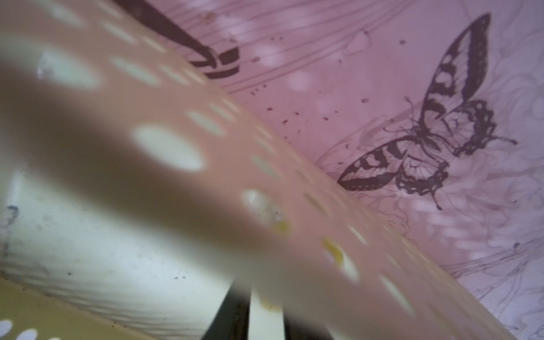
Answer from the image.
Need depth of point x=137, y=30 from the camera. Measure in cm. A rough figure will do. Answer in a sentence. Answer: Seen from the camera, point x=137, y=30 lies at a depth of 8 centimeters.
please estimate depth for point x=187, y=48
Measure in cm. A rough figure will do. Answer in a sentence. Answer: From the lens, point x=187, y=48 is about 8 centimeters away.
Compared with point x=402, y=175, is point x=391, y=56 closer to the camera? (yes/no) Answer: yes
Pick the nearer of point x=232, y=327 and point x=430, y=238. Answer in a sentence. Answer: Of point x=232, y=327 and point x=430, y=238, the lower depth value goes to point x=232, y=327.
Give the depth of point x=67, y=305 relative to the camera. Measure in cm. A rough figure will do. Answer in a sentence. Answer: Relative to the camera, point x=67, y=305 sits at a depth of 14 centimeters.
